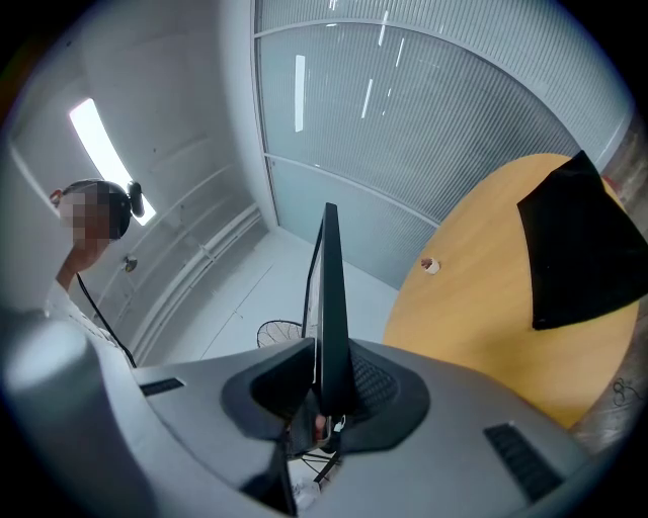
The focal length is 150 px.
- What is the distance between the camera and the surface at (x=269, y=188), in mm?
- 1745 mm
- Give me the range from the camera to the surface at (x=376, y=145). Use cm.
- 88.3 cm
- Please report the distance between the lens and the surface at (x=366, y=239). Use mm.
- 1639 mm
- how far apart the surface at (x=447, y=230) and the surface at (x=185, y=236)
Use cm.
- 311.0 cm
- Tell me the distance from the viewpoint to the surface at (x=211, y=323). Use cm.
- 175.2 cm
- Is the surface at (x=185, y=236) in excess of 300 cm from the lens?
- no
